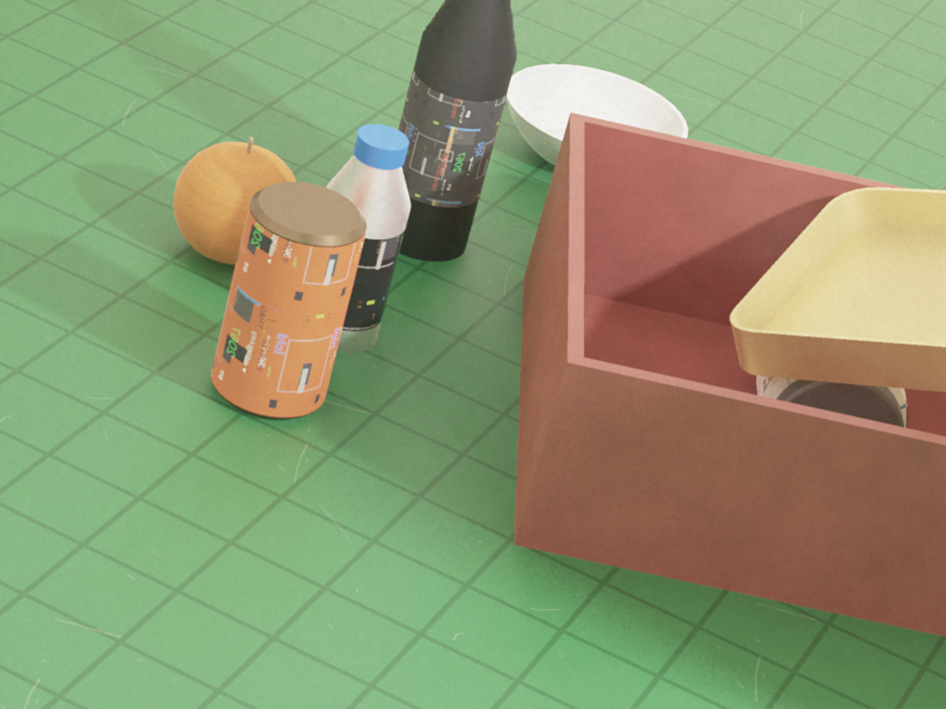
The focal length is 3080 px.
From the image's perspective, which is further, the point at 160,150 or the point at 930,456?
the point at 160,150

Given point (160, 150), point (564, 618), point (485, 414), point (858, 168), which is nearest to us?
point (564, 618)

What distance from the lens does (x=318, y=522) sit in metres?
1.662

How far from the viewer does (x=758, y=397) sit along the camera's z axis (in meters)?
1.642

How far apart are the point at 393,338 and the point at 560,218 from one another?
126 mm

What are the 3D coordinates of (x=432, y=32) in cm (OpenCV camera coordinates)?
(-2.4, -19.6, 187.3)

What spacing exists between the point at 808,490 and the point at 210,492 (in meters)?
0.323

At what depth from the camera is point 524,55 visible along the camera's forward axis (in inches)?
87.62

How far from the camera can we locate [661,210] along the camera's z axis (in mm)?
1908

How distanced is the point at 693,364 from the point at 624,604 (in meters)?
0.272

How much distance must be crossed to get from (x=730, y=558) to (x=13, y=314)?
0.434 meters

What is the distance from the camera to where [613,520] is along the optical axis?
1.677m

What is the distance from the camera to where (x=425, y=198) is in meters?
1.911

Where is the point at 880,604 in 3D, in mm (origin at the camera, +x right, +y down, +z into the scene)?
(225, 138, 1700)

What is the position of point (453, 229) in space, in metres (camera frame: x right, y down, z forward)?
(-0.012, -0.078, 1.927)

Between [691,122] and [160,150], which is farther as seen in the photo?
[691,122]

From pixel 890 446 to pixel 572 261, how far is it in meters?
0.210

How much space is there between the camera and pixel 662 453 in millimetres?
1654

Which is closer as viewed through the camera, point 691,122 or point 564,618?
point 564,618

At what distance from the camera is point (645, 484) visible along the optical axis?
166.4 centimetres

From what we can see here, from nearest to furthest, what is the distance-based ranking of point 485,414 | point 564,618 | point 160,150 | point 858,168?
point 564,618 < point 485,414 < point 160,150 < point 858,168

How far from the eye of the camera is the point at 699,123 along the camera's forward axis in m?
2.198

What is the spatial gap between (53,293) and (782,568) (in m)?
0.455
